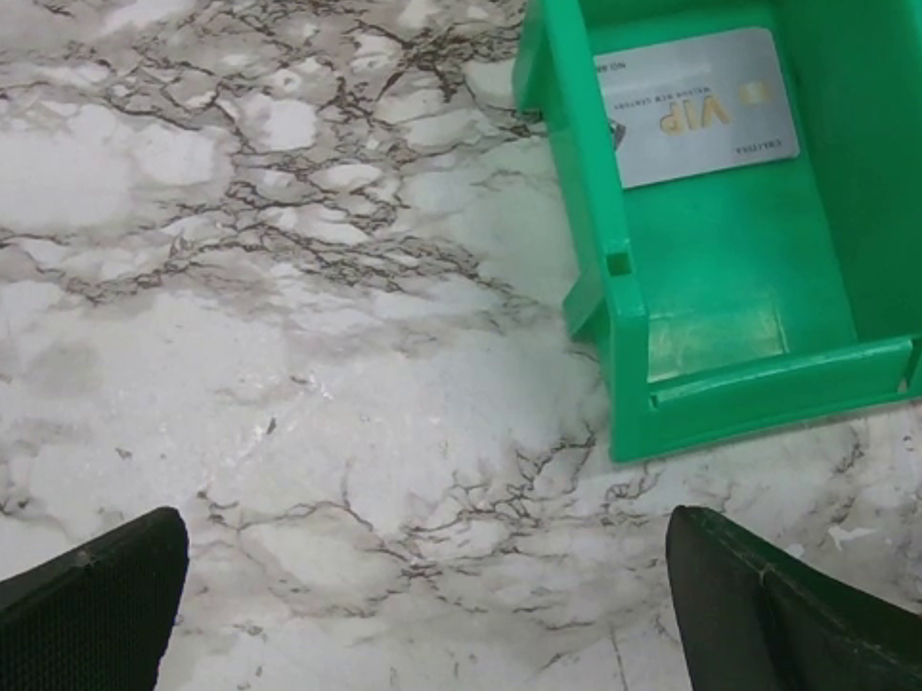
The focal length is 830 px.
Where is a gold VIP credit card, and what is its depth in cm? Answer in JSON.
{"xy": [699, 106], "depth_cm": 31.9}
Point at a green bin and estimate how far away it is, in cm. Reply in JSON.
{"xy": [783, 286], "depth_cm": 31.7}
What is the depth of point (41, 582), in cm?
10.3
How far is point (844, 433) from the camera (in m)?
0.316
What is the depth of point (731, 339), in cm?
31.4
